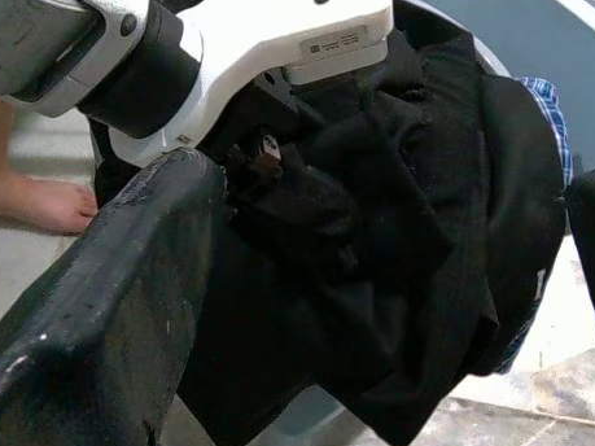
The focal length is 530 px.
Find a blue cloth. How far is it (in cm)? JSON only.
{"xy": [542, 90], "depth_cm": 37.8}
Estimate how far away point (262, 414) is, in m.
0.340
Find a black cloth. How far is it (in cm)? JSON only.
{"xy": [381, 278], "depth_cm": 28.6}
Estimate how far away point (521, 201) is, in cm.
31.6
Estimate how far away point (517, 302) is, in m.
0.331
